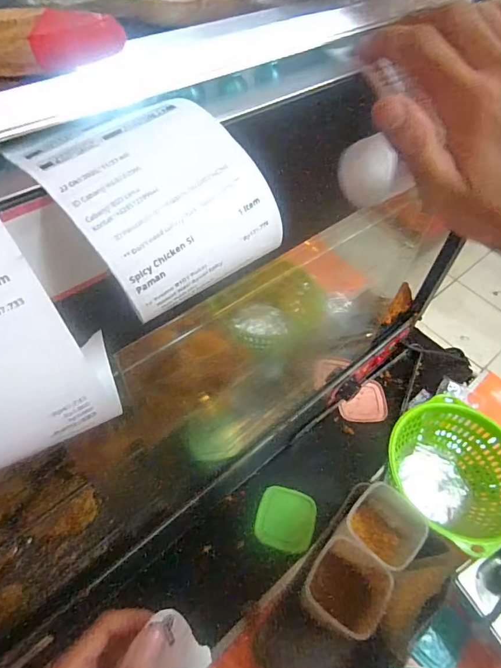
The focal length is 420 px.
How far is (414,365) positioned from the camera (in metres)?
0.896

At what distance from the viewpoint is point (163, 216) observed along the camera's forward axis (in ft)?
0.542

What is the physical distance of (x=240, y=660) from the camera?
22.78 inches

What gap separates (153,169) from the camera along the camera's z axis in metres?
0.166

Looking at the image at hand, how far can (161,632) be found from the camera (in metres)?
0.294

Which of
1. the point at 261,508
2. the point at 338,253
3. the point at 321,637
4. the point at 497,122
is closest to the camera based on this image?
the point at 497,122

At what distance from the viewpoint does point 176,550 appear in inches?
25.88

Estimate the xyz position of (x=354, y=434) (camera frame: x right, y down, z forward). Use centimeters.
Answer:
(19.7, 19.1, 78.8)

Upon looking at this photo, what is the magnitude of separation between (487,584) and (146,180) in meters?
0.802

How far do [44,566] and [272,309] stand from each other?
0.665 m

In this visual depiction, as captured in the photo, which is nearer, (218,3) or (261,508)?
(218,3)

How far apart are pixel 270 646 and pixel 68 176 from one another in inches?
26.24

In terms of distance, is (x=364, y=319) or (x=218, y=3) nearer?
(x=218, y=3)

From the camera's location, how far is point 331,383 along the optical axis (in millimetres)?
761

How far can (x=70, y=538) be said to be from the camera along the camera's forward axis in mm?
543

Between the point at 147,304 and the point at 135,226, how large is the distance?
0.032 meters

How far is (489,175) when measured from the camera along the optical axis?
0.214 m

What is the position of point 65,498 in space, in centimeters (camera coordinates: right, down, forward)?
(-24.2, 21.6, 55.0)

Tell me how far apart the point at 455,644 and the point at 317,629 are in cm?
19.9

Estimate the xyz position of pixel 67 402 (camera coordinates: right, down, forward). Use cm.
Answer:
(-6.8, 2.5, 15.7)

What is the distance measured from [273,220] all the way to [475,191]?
0.370 feet

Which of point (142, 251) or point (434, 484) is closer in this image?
point (142, 251)

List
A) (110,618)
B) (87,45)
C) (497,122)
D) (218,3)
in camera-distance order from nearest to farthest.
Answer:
1. (87,45)
2. (497,122)
3. (218,3)
4. (110,618)
